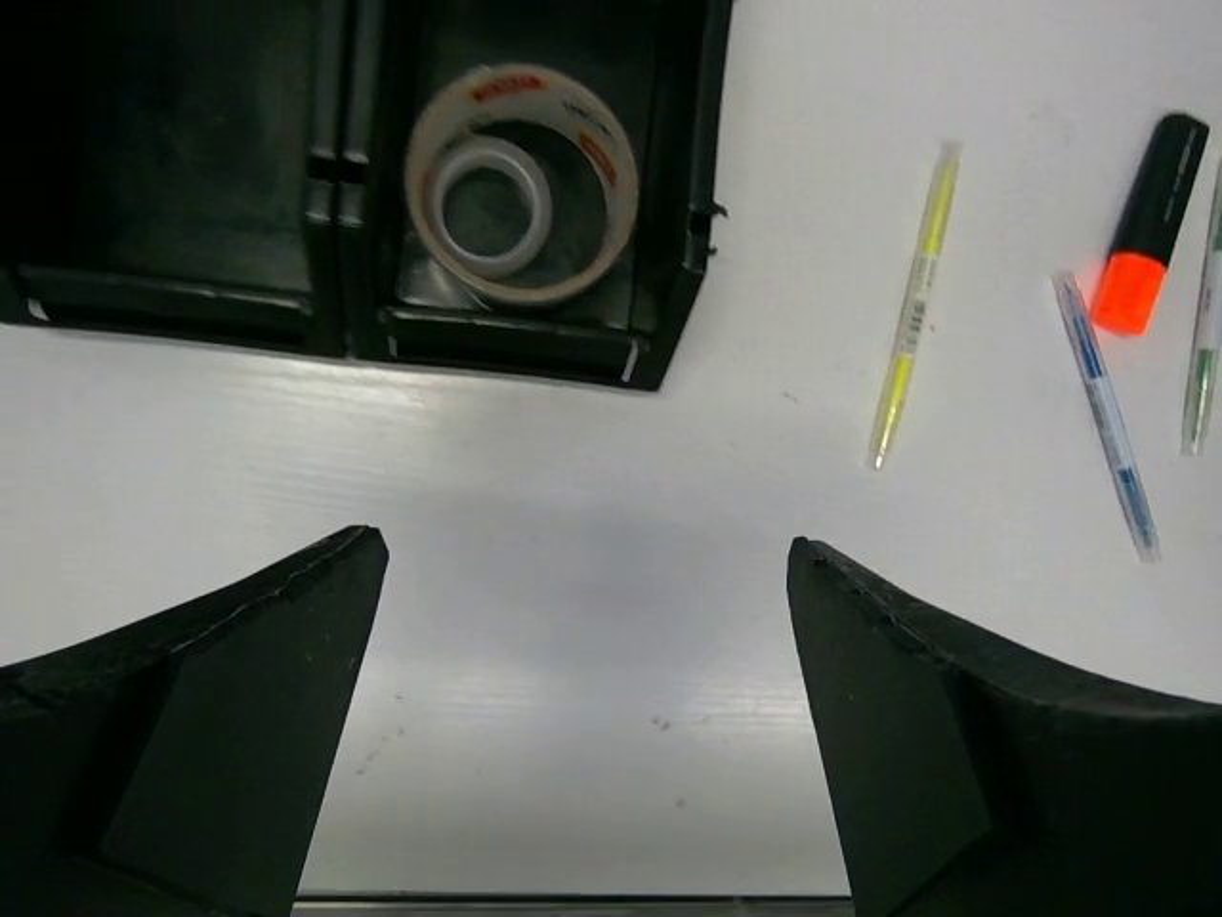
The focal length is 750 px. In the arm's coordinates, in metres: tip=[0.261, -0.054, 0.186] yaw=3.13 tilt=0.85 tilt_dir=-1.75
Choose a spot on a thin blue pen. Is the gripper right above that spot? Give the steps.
Thin blue pen: at (1104, 409)
Going straight down, the gripper lands at: (522, 485)
Offset right in the picture ≈ 0.282 m
Offset up in the picture ≈ 0.037 m
Picture right, in the arm's axes = (cos(yaw), sin(yaw)) = (cos(3.13), sin(3.13)) = (-1.000, 0.012)
Picture up, in the arm's axes = (-sin(yaw), cos(yaw)) = (-0.012, -1.000)
Move = offset right × picture right + offset up × picture up = 0.282 × (-1.000, 0.012) + 0.037 × (-0.012, -1.000) = (-0.282, -0.034) m
Goal = tip + move = (0.261, -0.054) + (-0.282, -0.034) = (-0.021, -0.088) m
Distance to move = √((-0.282)² + (-0.034)²) = 0.284 m
Lined up (within 0.02 m)? 0.284 ≥ 0.02, so no
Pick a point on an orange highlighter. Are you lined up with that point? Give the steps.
Orange highlighter: at (1148, 230)
Going straight down, the gripper lands at: (522, 485)
Offset right in the picture ≈ 0.291 m
Offset up in the picture ≈ 0.121 m
Picture right, in the arm's axes = (cos(yaw), sin(yaw)) = (cos(3.13), sin(3.13)) = (-1.000, 0.012)
Picture up, in the arm's axes = (-sin(yaw), cos(yaw)) = (-0.012, -1.000)
Move = offset right × picture right + offset up × picture up = 0.291 × (-1.000, 0.012) + 0.121 × (-0.012, -1.000) = (-0.292, -0.118) m
Goal = tip + move = (0.261, -0.054) + (-0.292, -0.118) = (-0.031, -0.172) m
Distance to move = √((-0.292)² + (-0.118)²) = 0.315 m
Lined up (within 0.02 m)? 0.315 ≥ 0.02, so no
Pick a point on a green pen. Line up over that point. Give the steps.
Green pen: at (1203, 373)
Going straight down, the gripper lands at: (522, 485)
Offset right in the picture ≈ 0.338 m
Offset up in the picture ≈ 0.056 m
Picture right, in the arm's axes = (cos(yaw), sin(yaw)) = (cos(3.13), sin(3.13)) = (-1.000, 0.012)
Picture up, in the arm's axes = (-sin(yaw), cos(yaw)) = (-0.012, -1.000)
Move = offset right × picture right + offset up × picture up = 0.338 × (-1.000, 0.012) + 0.056 × (-0.012, -1.000) = (-0.339, -0.052) m
Goal = tip + move = (0.261, -0.054) + (-0.339, -0.052) = (-0.078, -0.106) m
Distance to move = √((-0.339)² + (-0.052)²) = 0.343 m
Lined up to begin with (within 0.02 m)? 0.343 ≥ 0.02, so no
